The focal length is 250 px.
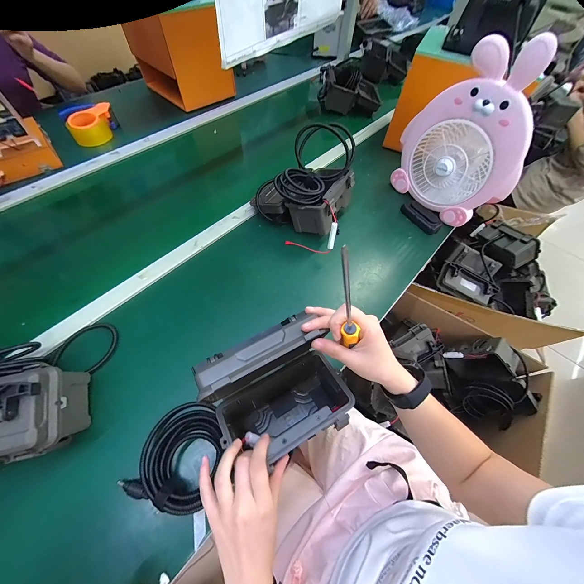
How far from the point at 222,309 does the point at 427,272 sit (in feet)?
2.256

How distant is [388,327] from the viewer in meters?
0.868

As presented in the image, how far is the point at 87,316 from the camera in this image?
1.589ft

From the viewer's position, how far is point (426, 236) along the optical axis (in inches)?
25.01

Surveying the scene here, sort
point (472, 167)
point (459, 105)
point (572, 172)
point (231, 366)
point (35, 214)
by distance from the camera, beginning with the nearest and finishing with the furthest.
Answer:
point (231, 366) → point (459, 105) → point (472, 167) → point (35, 214) → point (572, 172)

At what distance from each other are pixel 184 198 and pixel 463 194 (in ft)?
3.158

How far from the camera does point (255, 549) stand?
270mm

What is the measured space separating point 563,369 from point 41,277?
2.091 meters

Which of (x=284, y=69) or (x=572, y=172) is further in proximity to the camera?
(x=284, y=69)

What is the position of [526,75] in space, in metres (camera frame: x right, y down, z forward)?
(0.415, -0.383, 0.448)

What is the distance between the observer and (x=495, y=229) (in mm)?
867

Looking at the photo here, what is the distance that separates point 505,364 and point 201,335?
796 mm

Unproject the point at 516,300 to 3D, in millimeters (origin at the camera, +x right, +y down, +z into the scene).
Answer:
(731, 29, 826)

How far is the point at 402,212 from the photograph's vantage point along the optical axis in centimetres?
67.1

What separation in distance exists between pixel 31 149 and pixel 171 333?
64.9 cm

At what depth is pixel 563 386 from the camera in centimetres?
111.5

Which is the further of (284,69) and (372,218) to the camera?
(284,69)

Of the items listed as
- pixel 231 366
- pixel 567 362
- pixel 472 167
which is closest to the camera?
pixel 231 366

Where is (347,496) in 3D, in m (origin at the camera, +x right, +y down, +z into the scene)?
(0.105, 0.386, 0.478)

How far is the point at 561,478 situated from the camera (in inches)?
37.31

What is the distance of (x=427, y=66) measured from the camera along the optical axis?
602 millimetres

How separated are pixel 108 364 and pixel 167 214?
0.746 metres

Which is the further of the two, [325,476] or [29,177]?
[29,177]
